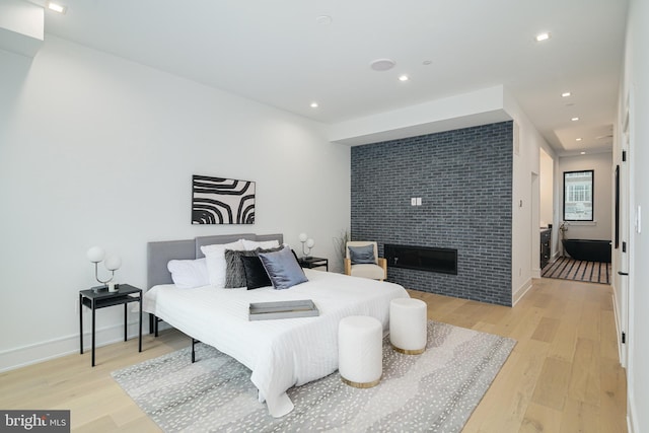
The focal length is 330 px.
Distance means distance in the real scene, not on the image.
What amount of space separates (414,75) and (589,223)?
8344mm

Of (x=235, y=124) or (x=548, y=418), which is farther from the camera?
(x=235, y=124)

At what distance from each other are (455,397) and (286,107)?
4.17m

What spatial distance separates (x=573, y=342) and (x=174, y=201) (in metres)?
4.51

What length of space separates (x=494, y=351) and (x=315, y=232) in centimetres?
320

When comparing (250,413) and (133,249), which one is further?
(133,249)

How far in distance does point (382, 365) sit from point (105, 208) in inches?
119

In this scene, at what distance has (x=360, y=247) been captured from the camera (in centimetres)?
549

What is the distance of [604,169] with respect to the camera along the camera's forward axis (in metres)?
8.73

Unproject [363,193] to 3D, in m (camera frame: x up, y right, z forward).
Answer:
(0.44, 0.74, 6.25)

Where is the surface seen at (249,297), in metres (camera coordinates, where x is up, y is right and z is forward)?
(-0.76, -0.70, 3.09)

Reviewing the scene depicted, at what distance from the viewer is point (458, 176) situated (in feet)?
16.7

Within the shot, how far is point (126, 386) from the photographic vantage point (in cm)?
248

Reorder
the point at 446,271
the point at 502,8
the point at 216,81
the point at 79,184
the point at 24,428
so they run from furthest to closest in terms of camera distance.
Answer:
the point at 446,271 > the point at 216,81 > the point at 79,184 > the point at 502,8 > the point at 24,428

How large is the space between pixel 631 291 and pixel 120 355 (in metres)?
4.16

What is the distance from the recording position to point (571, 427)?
203 cm

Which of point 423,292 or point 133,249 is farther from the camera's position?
point 423,292

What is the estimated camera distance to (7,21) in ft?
7.79

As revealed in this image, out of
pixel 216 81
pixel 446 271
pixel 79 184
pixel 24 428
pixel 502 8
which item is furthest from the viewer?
pixel 446 271

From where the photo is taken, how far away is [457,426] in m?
2.02

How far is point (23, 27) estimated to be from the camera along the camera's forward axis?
2.44 meters

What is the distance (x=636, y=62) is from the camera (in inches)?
76.7

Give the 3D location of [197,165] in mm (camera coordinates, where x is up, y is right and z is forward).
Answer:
(612, -1535, 3961)
